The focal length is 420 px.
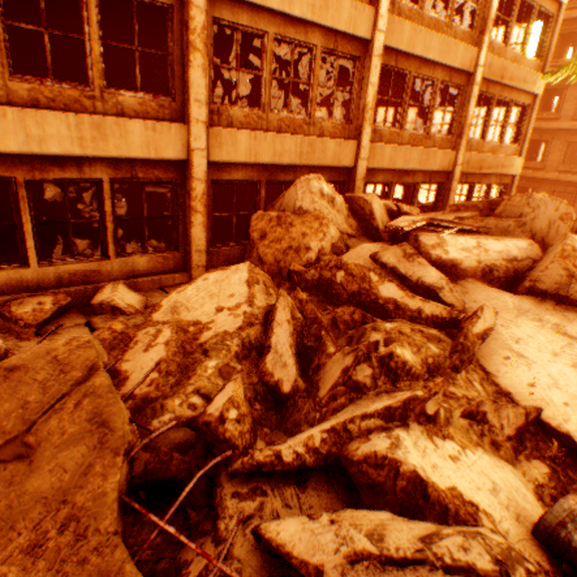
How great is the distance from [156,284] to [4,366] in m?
5.08

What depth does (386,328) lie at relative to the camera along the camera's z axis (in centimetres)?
606

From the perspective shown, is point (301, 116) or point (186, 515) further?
point (301, 116)

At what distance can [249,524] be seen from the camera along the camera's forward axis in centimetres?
327

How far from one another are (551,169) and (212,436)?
107ft

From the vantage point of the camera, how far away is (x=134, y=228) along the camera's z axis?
1332 cm

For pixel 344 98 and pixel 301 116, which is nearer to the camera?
pixel 301 116

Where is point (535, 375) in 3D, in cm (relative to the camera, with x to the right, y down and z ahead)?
(377, 135, 626)

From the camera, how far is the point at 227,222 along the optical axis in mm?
15539

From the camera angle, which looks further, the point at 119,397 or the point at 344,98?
the point at 344,98

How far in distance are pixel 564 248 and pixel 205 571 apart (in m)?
8.08

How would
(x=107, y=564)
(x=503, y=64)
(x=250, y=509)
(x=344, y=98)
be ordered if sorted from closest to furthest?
(x=107, y=564)
(x=250, y=509)
(x=503, y=64)
(x=344, y=98)

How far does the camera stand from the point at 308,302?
245 inches

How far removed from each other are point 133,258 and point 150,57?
9639mm

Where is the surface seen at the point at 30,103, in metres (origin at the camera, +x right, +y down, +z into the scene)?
(-4.16, -2.95, 6.95)

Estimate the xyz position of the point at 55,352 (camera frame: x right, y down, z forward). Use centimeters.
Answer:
(-233, 65, 414)

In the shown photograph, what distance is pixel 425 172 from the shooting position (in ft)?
46.3

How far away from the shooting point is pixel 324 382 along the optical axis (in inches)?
191

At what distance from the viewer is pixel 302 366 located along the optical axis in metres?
5.74

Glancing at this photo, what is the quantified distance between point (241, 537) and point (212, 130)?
782cm

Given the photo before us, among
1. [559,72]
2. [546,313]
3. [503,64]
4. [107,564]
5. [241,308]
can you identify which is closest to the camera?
[107,564]

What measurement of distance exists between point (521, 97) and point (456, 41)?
5.33 metres

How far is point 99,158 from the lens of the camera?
780cm
